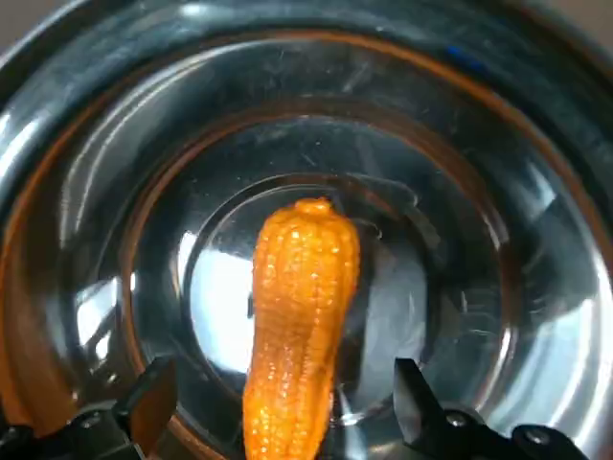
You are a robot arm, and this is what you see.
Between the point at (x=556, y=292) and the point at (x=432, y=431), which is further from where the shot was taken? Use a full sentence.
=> Checking the point at (x=432, y=431) against the point at (x=556, y=292), the farther from the camera turns out to be the point at (x=556, y=292).
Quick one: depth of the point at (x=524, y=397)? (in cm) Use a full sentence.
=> In this image, the depth of the point at (x=524, y=397) is roughly 16.6 cm.
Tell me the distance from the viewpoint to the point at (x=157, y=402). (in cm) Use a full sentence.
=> The estimated depth of the point at (x=157, y=402) from the camera is 12.2 cm.
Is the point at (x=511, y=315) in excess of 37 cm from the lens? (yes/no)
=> No.
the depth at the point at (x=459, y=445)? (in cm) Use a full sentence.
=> The estimated depth of the point at (x=459, y=445) from the camera is 8.8 cm.
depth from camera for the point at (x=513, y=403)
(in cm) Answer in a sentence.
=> The camera's distance to the point at (x=513, y=403) comes out to 16.7 cm.
